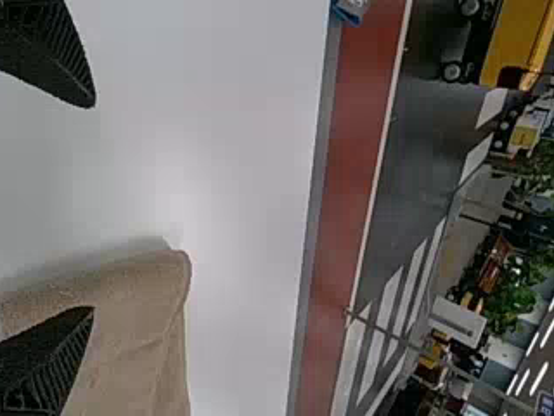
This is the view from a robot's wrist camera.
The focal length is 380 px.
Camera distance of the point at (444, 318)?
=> 23.0ft
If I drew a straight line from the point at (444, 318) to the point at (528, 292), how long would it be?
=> 14.3ft
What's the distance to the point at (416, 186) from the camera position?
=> 13.7ft
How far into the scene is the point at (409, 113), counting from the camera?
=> 11.0ft
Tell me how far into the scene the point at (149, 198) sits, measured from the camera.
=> 1.1ft
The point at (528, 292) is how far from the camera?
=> 32.4ft
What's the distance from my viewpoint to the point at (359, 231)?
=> 10.6ft
